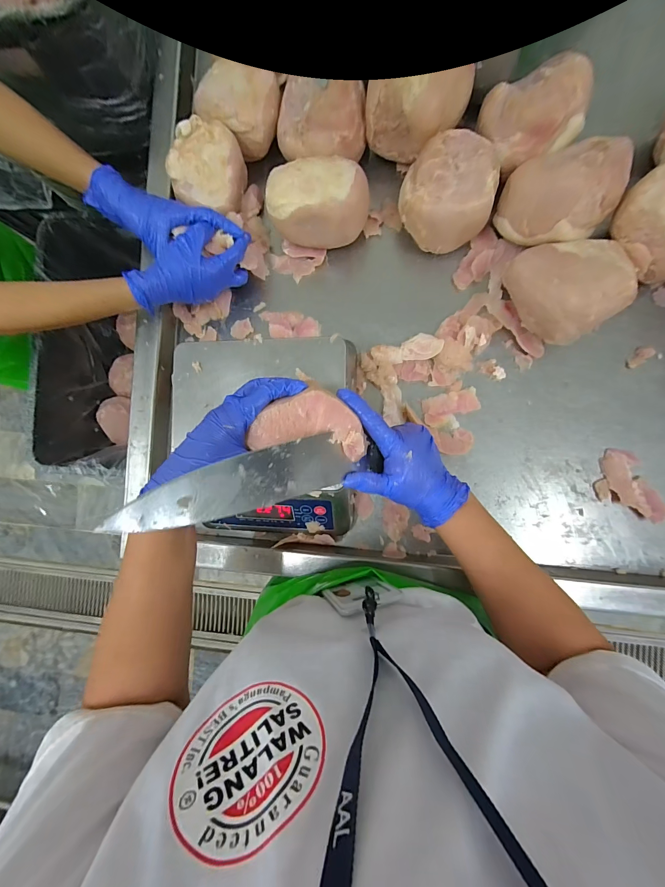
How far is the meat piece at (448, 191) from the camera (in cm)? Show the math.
Opposite edges: (448, 129), (448, 253)
Physical size ≈ 17.5 cm
Size in pixels = 253 − 129 = 124 px
Focal length ≈ 340 px
Depth = focal length × physical size / size in pixels = 340 × 17.5 / 124 = 48.0 cm
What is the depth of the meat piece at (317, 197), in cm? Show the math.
Opposite edges: (264, 203), (369, 203)
Physical size ≈ 15.2 cm
Size in pixels = 369 − 264 = 105 px
Depth = focal length × physical size / size in pixels = 340 × 15.2 / 105 = 49.2 cm
